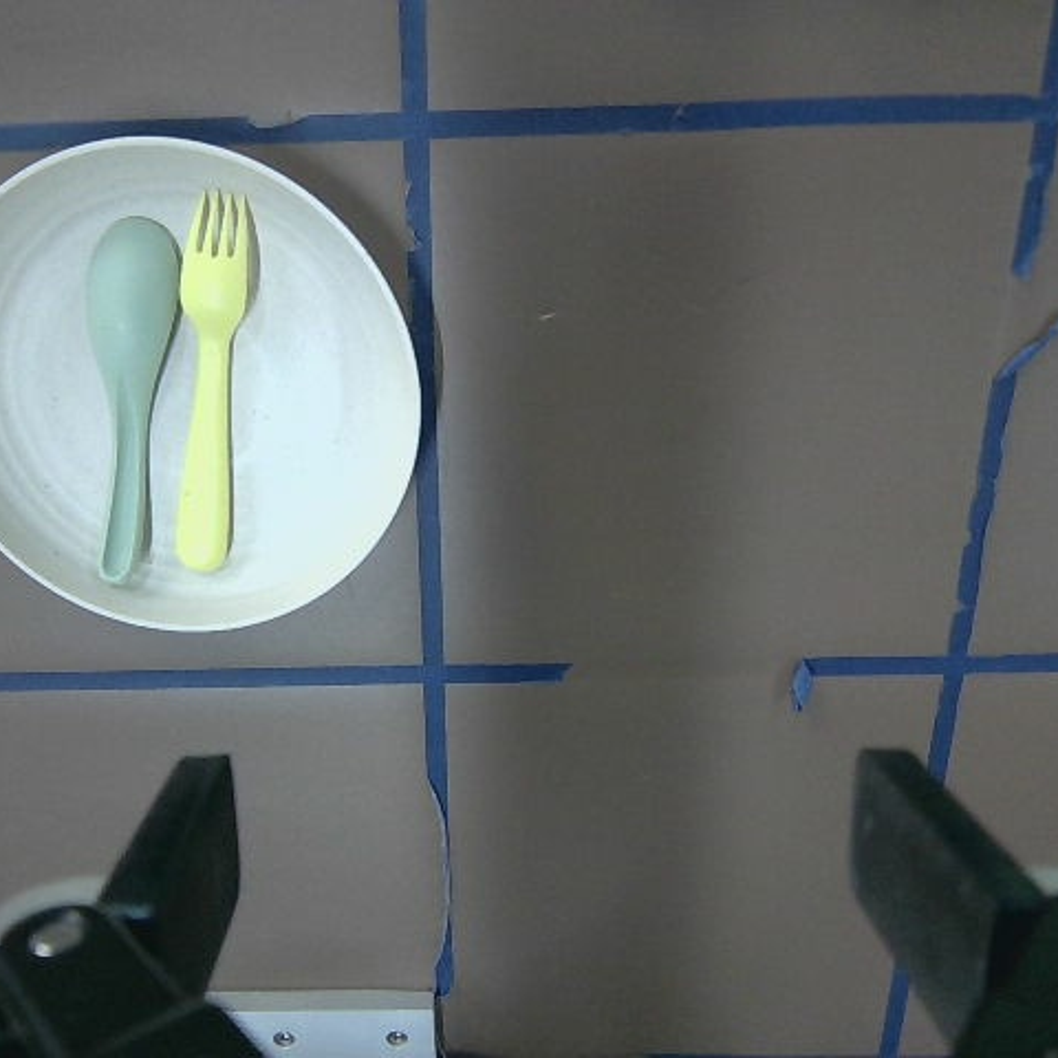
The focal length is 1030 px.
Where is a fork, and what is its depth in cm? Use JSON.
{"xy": [217, 247], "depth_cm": 40.0}
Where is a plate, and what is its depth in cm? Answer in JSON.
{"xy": [325, 428], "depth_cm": 43.4}
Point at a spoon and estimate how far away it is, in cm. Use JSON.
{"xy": [133, 274], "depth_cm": 40.2}
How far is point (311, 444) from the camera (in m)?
0.44
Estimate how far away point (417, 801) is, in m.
0.50
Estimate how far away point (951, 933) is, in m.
0.11
